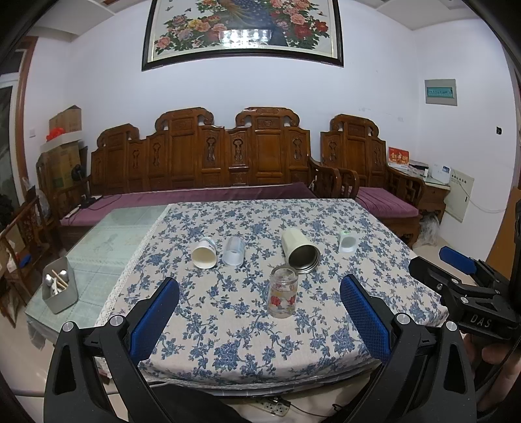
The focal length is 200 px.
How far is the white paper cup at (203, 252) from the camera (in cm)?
54.4
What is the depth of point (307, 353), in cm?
31.1
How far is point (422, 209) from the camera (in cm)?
127.5
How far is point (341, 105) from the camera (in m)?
1.47
